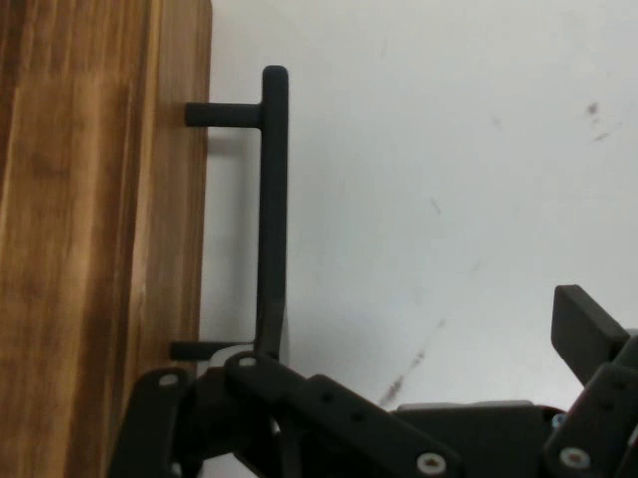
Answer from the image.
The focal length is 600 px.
| farther object (the black bar handle | the surface at (x=131, y=159)) | black bar handle |
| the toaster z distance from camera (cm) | Toaster not visible |
| more distant of the surface at (x=14, y=439) / the surface at (x=340, y=160) | surface at (x=340, y=160) |
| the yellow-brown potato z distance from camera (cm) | Not in frame |
